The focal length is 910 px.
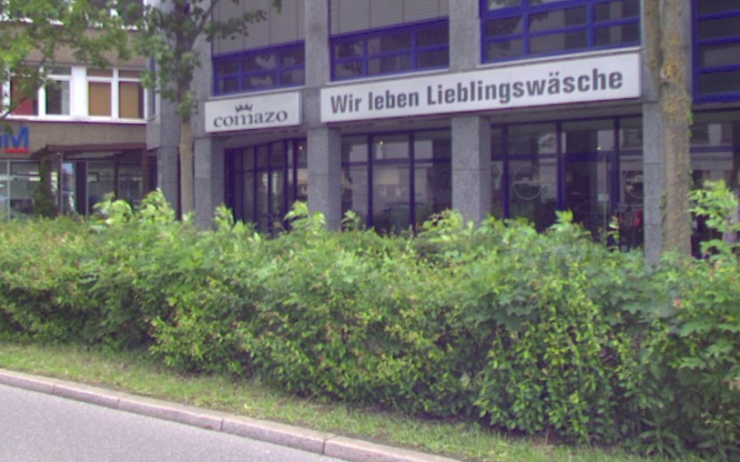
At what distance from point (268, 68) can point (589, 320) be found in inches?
648

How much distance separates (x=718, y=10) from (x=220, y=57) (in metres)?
11.3

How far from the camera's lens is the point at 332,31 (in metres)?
19.3

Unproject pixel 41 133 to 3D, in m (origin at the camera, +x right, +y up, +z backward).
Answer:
(-11.43, 3.31, -30.85)

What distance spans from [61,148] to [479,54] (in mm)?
14376

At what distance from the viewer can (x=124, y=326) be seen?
8.26 m

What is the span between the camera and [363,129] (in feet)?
68.0

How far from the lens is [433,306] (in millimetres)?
5998

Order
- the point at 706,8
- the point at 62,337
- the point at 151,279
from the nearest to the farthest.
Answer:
the point at 151,279, the point at 62,337, the point at 706,8

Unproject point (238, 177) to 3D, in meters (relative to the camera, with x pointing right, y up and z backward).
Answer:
(-4.09, 1.60, -28.05)

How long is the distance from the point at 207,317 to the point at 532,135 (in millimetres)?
14137

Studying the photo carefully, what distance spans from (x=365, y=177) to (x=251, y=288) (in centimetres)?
1999

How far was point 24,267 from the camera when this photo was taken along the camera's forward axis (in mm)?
9155

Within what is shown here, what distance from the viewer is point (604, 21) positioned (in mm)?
15645

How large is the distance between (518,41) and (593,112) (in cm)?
209

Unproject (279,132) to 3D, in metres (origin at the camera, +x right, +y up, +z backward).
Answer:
(-2.05, 2.16, -20.28)

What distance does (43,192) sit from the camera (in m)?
26.2

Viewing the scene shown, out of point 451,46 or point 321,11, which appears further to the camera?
point 321,11

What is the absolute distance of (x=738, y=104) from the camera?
54.6 feet

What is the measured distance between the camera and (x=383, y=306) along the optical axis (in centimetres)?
624

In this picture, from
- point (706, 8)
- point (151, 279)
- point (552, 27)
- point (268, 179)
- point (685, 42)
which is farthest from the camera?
point (268, 179)

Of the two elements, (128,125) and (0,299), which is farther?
(128,125)
